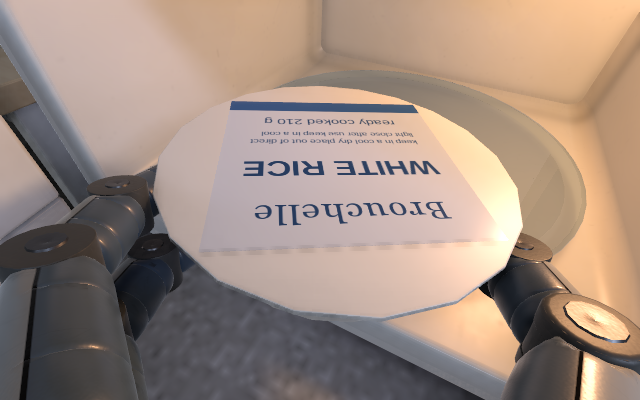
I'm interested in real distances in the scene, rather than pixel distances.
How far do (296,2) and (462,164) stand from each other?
0.967 feet

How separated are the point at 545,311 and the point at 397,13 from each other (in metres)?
0.344

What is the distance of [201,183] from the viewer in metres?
0.107

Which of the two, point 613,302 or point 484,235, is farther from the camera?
point 613,302

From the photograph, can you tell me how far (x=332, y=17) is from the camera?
14.43 inches

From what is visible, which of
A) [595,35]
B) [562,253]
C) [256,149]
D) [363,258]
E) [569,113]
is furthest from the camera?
[569,113]

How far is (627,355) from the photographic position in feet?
0.208

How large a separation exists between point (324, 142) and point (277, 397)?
0.137m

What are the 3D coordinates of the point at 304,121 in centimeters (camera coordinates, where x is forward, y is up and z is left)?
(14.3, 3.6, 0.7)

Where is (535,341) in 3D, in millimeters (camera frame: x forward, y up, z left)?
(76, -34, -52)

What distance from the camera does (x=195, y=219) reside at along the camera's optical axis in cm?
9.5

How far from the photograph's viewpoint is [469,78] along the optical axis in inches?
13.42

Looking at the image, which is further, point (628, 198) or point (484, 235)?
point (628, 198)

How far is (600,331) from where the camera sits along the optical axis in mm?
68

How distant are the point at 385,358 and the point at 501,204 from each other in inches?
4.76

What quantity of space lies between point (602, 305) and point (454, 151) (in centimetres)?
7.5

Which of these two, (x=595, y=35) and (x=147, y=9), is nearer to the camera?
(x=147, y=9)

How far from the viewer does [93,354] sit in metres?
0.046

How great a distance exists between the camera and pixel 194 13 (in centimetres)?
22.6

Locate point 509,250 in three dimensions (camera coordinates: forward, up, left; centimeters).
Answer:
(9.5, -1.5, -5.7)

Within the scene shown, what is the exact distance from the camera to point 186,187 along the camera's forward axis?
105 millimetres

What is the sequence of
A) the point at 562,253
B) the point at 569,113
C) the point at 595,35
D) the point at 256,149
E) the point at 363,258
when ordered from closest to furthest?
the point at 363,258
the point at 256,149
the point at 562,253
the point at 595,35
the point at 569,113

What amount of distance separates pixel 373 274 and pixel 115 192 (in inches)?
3.08
